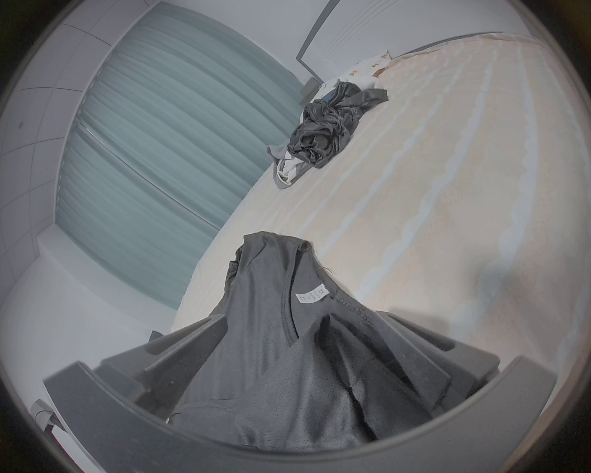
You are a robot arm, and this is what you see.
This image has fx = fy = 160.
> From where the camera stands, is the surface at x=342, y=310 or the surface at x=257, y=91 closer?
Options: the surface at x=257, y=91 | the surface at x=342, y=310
the surface at x=342, y=310
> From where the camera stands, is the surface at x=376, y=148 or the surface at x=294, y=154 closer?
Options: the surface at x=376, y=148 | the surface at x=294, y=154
the surface at x=376, y=148
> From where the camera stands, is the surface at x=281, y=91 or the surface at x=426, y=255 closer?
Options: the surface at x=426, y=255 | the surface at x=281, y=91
the surface at x=426, y=255
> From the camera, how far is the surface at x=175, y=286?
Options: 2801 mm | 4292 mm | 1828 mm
1828 mm
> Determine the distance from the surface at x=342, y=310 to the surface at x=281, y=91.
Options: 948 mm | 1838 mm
1838 mm
